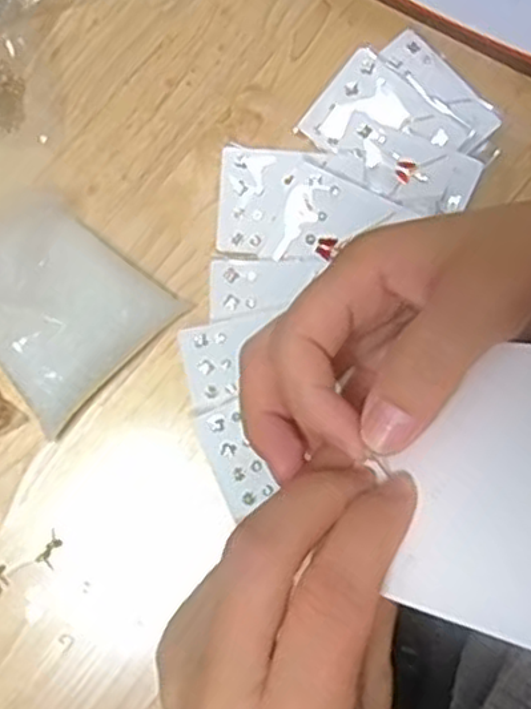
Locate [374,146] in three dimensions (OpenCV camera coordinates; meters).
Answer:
(0.083, -0.158, 0.603)

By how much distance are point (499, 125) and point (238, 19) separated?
0.229 metres

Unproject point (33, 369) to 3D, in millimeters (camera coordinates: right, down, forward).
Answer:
(-160, 9, 569)

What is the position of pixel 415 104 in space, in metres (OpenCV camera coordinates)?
(0.117, -0.194, 0.612)

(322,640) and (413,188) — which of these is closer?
(322,640)

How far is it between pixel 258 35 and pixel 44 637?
0.486 metres

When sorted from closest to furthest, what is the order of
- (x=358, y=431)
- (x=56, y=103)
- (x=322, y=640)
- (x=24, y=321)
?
1. (x=322, y=640)
2. (x=358, y=431)
3. (x=24, y=321)
4. (x=56, y=103)

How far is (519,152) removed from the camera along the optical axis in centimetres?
63.9

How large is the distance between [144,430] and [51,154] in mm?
228

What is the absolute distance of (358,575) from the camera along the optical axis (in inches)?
7.89

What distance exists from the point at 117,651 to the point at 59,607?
0.052 m

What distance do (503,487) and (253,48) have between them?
1.709 feet

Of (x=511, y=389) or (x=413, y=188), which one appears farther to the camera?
(x=413, y=188)

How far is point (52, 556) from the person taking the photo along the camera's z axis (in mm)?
601

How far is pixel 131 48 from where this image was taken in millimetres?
647

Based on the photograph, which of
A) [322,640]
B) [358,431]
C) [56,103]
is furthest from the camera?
[56,103]

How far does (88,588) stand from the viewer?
0.601 meters

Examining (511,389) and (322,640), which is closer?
(322,640)

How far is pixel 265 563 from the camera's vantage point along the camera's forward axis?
0.653 feet

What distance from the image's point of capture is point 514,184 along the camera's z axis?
0.630 meters

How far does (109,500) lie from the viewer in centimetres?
61.2

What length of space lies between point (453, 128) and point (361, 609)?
1.607 ft

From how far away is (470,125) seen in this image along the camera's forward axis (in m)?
0.614
